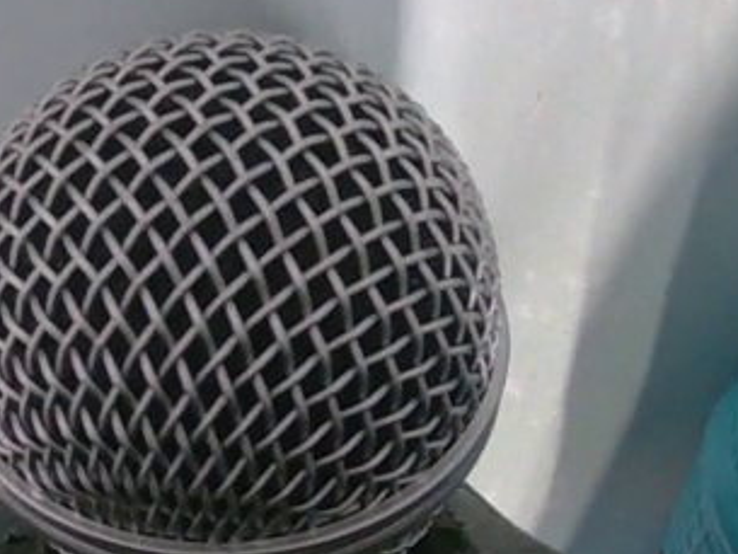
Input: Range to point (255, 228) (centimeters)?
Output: 8.1 cm
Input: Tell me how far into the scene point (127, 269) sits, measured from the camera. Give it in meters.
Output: 0.081 m
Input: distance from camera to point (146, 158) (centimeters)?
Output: 8.2 cm
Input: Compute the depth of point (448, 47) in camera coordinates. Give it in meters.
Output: 0.107 m
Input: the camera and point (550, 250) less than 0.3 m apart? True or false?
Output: True
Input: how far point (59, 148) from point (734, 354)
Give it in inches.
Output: 3.6 in
